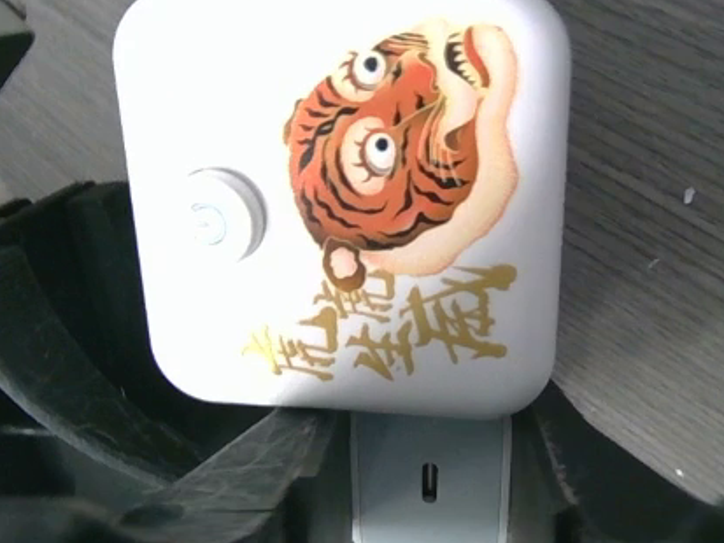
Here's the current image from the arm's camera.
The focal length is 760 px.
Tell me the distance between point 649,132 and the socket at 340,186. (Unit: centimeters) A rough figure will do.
9cm
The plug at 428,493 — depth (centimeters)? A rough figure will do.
12cm
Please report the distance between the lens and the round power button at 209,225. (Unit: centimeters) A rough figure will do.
10cm
